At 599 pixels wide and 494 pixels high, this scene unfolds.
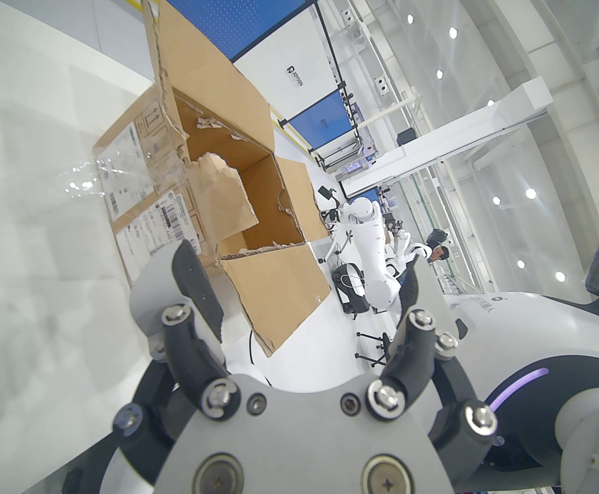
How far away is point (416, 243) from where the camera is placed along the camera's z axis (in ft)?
9.291

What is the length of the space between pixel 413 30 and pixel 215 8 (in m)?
5.784

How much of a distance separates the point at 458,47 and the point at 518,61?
58.16 inches

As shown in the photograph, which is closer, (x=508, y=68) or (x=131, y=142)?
(x=131, y=142)

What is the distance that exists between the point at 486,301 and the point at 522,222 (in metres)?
6.907

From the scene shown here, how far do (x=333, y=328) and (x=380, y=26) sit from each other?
724.2 cm

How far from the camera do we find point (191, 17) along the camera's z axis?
1733 millimetres

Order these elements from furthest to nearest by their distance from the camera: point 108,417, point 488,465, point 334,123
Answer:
point 334,123 > point 488,465 > point 108,417

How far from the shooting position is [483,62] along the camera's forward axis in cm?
423.5

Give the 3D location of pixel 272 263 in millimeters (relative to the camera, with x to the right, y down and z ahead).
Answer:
(-50, 24, 339)

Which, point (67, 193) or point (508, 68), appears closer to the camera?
point (67, 193)

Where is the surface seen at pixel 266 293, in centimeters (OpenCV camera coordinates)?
(-5.0, 6.0, 28.7)

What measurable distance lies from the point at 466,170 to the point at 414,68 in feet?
9.661

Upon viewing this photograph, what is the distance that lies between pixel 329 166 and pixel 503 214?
4.677 meters

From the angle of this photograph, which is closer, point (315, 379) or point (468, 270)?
point (315, 379)

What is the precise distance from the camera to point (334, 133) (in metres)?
4.102

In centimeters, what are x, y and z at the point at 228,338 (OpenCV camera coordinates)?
(-14.8, 17.7, 42.5)

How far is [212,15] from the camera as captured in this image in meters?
1.771

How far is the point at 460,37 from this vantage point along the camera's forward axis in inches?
174.65

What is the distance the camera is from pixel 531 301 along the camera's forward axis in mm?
328

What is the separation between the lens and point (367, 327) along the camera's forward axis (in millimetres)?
3621

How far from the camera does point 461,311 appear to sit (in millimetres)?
407

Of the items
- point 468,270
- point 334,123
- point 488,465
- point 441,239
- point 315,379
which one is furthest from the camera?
point 468,270
